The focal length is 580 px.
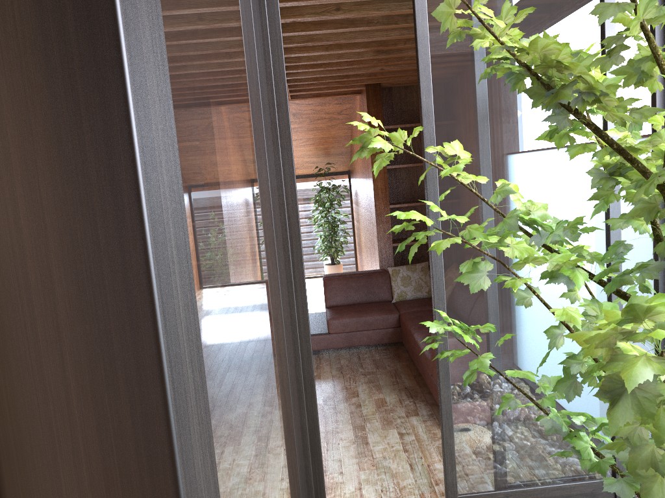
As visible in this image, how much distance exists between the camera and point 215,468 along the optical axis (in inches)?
9.9

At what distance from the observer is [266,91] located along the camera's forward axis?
2063mm

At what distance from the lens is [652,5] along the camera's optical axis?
43.6 inches

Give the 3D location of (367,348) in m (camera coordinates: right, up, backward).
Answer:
(0.22, -0.83, -4.93)

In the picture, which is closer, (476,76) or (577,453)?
(577,453)

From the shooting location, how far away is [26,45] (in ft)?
0.57

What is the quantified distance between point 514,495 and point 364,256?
4.97 meters

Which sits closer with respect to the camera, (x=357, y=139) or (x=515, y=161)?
(x=357, y=139)

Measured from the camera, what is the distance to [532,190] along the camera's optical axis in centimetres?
227

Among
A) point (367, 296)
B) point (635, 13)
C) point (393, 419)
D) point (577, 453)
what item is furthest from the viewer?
point (367, 296)

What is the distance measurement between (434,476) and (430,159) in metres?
1.56

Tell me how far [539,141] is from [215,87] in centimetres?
172

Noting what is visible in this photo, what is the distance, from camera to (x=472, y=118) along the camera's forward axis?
7.31 feet

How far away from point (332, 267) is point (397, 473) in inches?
210

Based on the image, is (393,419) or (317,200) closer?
(393,419)

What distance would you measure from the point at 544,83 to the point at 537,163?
1.02 m

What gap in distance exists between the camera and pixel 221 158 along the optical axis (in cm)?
83

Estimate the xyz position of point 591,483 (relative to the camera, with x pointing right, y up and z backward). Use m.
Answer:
(1.06, -0.98, -2.44)

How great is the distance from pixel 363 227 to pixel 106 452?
272 inches

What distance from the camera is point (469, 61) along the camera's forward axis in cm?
220

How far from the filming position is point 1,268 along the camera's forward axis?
181 mm

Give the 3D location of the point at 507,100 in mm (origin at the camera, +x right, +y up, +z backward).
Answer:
(640, 586, -2226)

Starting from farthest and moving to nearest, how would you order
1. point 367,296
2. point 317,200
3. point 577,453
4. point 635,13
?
point 317,200
point 367,296
point 577,453
point 635,13
